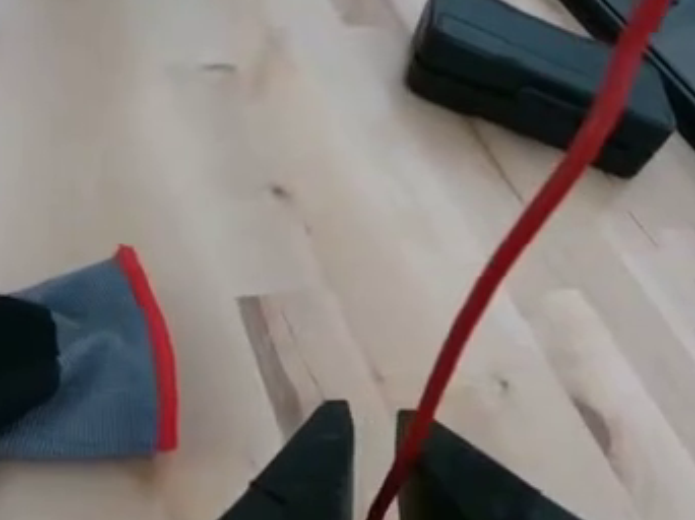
forward TCP travel left to the black case near [507, 70]: 0.300 metres
gripper lateral delta to the black case near [507, 70]: 0.098 metres to the right
Camera frame vertical offset sign from the gripper's centerline for the black case near [507, 70]: Up
